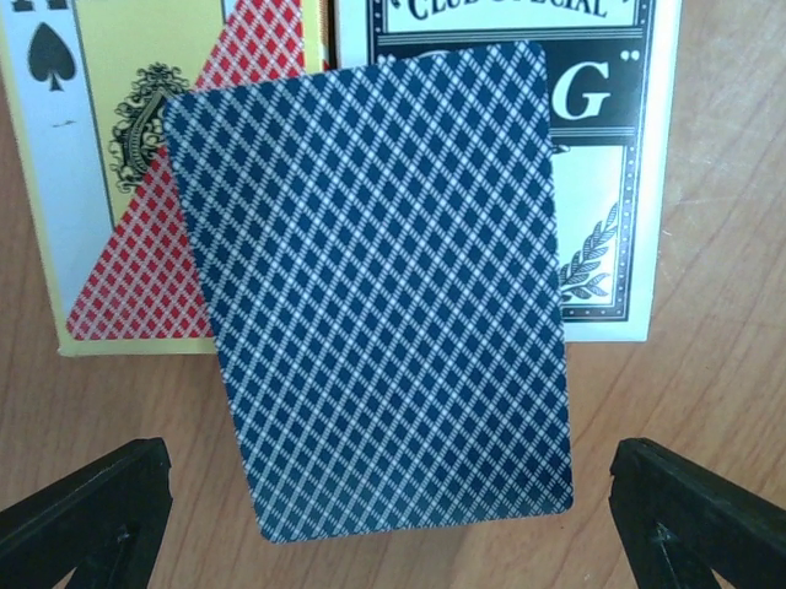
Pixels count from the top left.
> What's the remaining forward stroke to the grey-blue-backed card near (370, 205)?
0.7 cm from the fingertips.
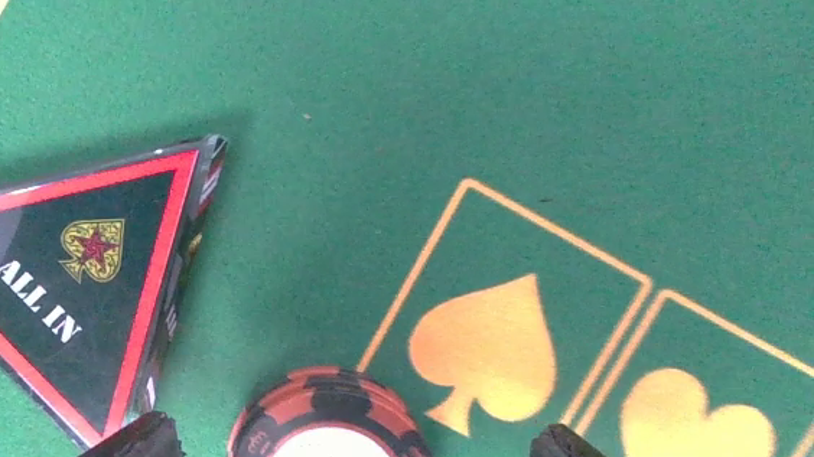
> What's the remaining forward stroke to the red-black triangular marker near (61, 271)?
1.9 cm from the fingertips.
